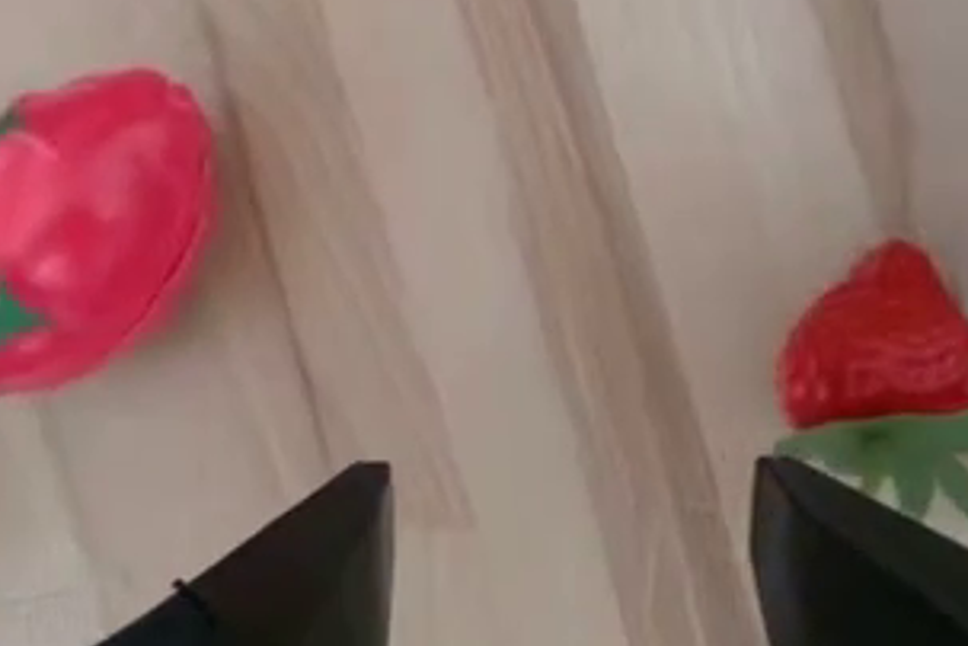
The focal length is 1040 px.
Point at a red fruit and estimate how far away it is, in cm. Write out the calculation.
Pixel: (59, 219)
Endpoints: (37, 93), (74, 375)
Span in the image = √((74 - 37)² + (375 - 93)²) = 284 px
Actual span ≈ 5.0 cm
Depth = focal length × actual span / span in the image = 1040 × 5.0 / 284 = 18.3 cm
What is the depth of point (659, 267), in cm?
18.3
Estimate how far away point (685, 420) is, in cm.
18.4
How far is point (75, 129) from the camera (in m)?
0.175
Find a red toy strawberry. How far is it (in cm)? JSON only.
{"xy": [889, 382], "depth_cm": 14.6}
